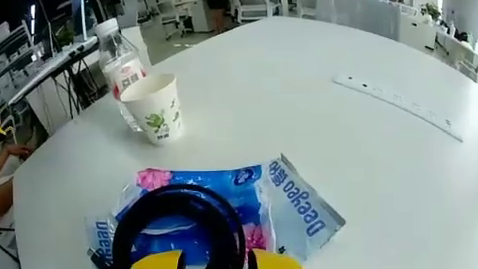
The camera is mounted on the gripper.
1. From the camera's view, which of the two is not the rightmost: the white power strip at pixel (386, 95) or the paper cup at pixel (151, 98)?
the paper cup
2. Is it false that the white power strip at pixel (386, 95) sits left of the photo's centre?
yes
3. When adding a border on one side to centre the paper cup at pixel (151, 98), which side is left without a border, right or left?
right
